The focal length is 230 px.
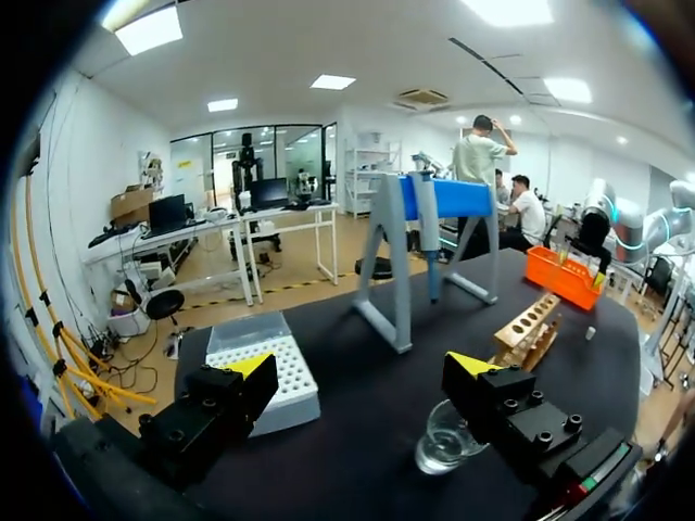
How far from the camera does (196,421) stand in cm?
4.5

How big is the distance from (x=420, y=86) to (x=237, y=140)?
4228 mm

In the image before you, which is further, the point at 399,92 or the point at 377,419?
the point at 399,92

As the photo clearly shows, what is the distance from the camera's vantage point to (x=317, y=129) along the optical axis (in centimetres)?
512.0

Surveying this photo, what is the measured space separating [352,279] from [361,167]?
320.0 centimetres

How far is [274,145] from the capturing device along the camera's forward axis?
4.768 meters

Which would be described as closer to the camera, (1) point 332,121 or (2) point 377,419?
(2) point 377,419

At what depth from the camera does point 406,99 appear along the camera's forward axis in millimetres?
3513

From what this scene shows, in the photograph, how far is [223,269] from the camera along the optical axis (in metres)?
2.460

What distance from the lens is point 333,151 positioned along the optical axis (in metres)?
5.221

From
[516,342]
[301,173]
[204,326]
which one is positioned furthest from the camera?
[301,173]

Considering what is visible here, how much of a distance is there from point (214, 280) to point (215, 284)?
345mm

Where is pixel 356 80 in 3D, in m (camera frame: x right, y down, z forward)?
(-0.035, -3.091, 2.778)

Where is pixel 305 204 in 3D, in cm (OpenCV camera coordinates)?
(-43.9, -55.6, 181.5)

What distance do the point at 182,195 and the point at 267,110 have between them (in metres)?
4.058

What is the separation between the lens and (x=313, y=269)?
96.96 inches

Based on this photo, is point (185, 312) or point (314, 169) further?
point (314, 169)

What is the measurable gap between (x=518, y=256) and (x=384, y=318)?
2.341 feet

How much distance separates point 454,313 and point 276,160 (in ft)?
19.081

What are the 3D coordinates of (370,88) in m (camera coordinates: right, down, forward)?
(0.211, -3.240, 3.116)

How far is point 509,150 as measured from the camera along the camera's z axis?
1422mm

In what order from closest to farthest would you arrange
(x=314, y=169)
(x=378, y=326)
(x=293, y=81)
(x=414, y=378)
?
(x=414, y=378), (x=378, y=326), (x=293, y=81), (x=314, y=169)

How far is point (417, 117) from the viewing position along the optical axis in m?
4.497
